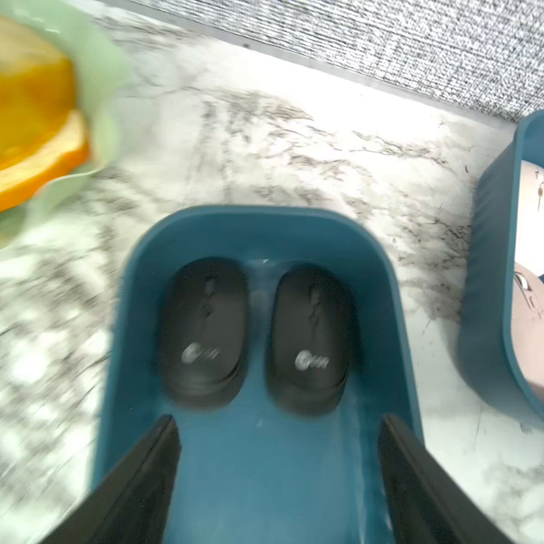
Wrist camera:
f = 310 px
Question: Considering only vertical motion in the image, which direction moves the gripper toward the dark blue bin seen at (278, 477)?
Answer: down

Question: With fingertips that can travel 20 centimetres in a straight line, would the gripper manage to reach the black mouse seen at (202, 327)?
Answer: Yes.

